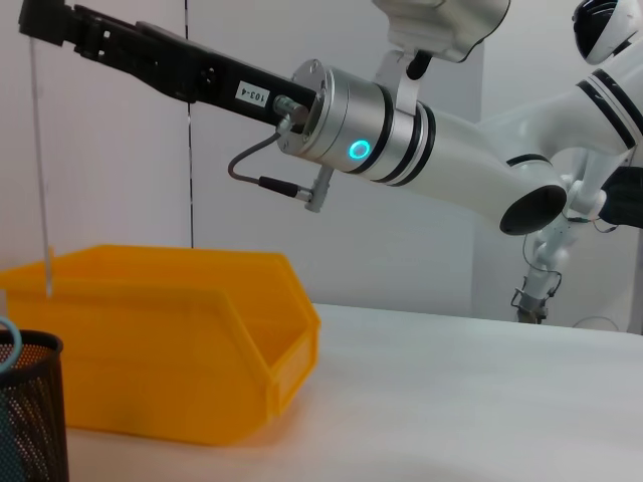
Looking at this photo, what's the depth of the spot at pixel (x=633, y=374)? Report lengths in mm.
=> I'd estimate 594 millimeters.
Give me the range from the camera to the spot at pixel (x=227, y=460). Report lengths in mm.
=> The depth is 422 millimeters.
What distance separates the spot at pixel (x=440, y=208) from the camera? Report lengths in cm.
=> Approximately 80.3 centimeters.
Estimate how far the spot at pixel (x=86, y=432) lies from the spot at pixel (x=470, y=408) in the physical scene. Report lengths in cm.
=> It's about 30.3 centimeters.
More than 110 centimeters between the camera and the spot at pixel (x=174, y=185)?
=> no
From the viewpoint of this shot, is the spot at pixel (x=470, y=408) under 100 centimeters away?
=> yes
